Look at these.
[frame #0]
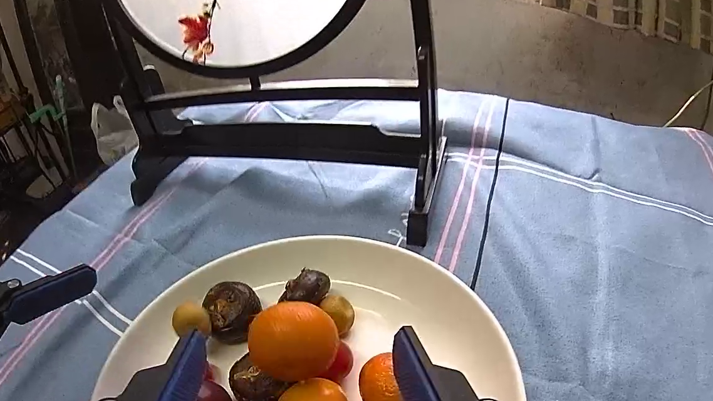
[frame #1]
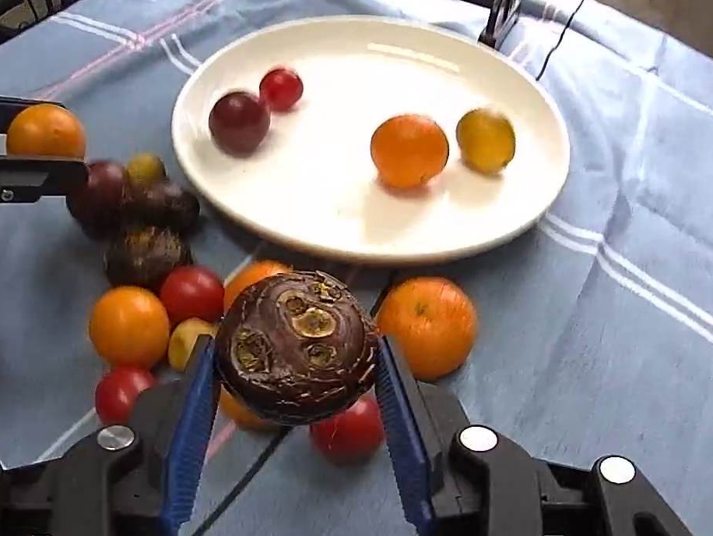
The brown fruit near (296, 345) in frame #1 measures 1.5 inches across.
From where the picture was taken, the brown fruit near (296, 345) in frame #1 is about 4.2 inches away.
